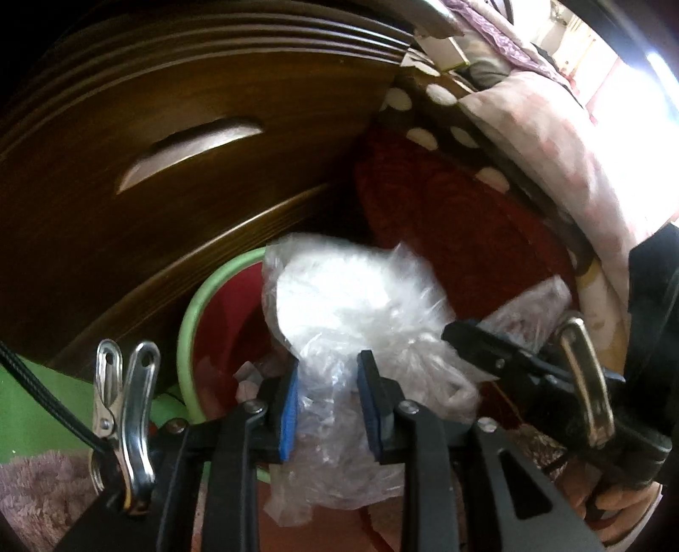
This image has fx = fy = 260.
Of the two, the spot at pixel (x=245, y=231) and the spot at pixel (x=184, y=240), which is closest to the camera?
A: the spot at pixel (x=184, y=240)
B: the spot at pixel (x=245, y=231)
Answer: A
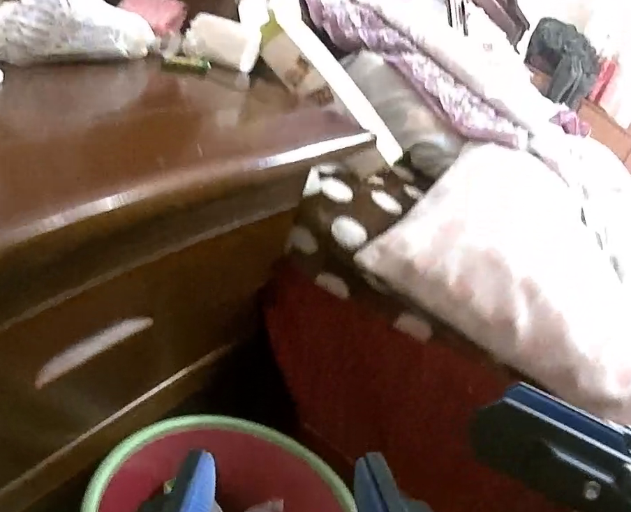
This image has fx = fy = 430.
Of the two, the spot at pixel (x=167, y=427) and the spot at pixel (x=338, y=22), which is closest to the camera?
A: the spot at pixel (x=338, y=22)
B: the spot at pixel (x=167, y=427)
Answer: B
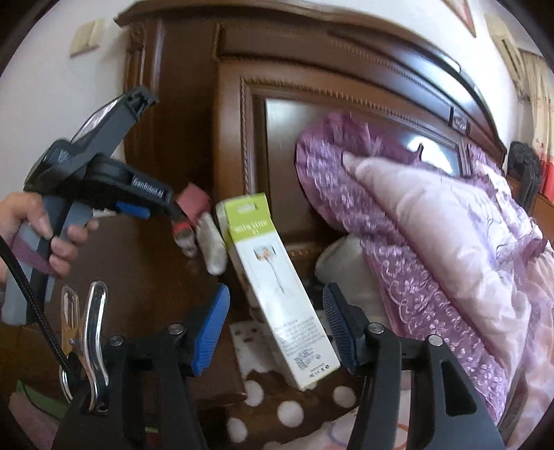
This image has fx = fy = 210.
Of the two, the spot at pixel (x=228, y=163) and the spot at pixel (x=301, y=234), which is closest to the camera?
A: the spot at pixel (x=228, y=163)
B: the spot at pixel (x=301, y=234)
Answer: A
